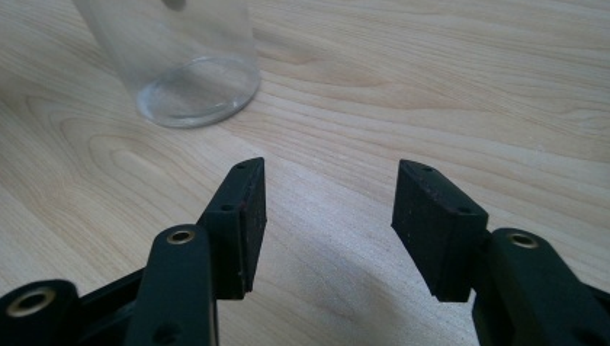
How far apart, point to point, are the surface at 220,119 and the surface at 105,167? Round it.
approx. 7 cm
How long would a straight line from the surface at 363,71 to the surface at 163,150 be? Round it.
approx. 13 cm
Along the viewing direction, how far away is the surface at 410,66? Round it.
approx. 20 cm
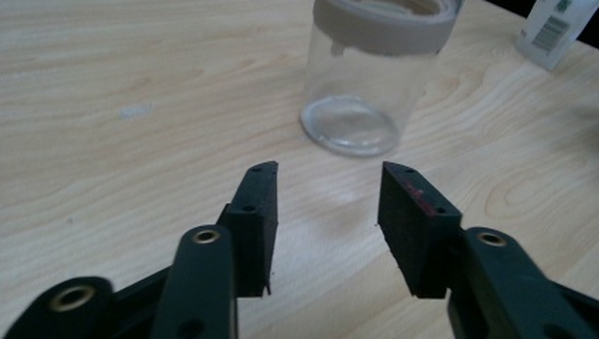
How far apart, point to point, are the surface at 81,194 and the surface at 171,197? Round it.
approx. 5 cm
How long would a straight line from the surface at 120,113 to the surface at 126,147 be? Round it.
approx. 4 cm
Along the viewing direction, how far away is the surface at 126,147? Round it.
approx. 19 cm
